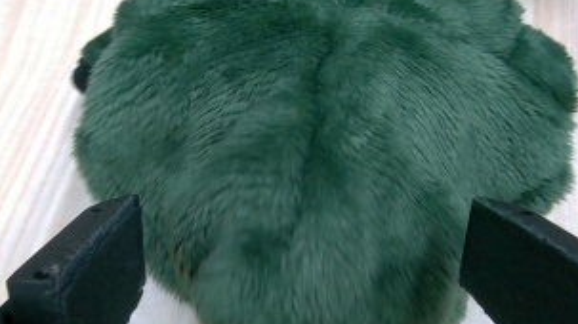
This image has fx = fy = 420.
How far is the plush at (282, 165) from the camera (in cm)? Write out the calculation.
Physical span ~ 13.1 cm
Opposite edges: (79, 165), (571, 165)
Apparent span = 571 - 79 = 492 px
Depth = focal length * physical span / apparent span = 420 * 13.1 / 492 = 11.2 cm
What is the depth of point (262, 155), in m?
0.110
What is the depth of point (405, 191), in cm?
10.5
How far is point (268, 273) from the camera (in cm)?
10.5
